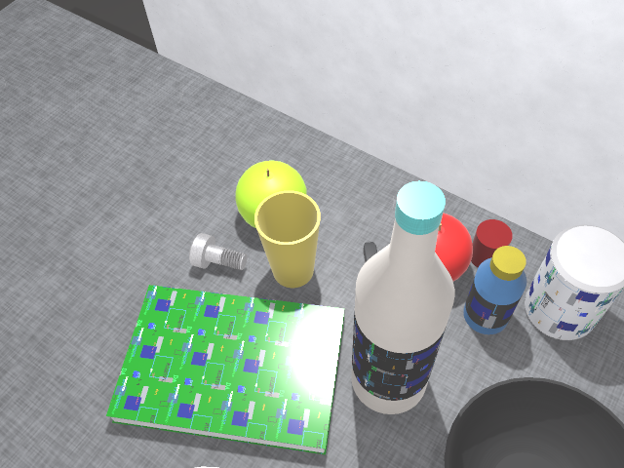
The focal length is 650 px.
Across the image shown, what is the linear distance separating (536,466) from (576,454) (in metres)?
0.037

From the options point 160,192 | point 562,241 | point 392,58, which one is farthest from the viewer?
point 392,58

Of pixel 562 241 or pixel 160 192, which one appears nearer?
pixel 562 241

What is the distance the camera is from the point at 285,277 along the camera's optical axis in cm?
69.3

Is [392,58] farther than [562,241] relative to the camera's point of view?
Yes

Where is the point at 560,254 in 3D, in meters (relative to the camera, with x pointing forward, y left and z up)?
(0.601, -0.229, -0.019)

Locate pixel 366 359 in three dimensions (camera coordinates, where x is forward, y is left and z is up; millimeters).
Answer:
(552, -46, -107)

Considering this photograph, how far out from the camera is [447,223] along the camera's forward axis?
67.0 cm

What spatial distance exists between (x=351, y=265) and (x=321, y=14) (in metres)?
0.479

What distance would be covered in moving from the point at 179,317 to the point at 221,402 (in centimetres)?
10.5

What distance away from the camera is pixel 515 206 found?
3.550ft

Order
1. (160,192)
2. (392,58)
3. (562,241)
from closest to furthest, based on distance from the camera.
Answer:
(562,241) < (160,192) < (392,58)

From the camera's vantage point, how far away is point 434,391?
64.6cm

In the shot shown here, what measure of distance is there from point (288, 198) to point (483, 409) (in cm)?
27.7

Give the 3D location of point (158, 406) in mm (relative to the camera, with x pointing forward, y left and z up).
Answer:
(624, 149, -167)

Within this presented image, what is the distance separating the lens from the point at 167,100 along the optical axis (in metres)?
0.884

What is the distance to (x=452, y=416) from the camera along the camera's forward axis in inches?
24.86

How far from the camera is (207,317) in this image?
67.5cm

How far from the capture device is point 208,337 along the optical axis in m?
0.662

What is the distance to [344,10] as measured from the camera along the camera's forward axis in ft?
3.224

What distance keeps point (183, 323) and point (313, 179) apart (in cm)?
24.5

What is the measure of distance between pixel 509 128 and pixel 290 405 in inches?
22.28
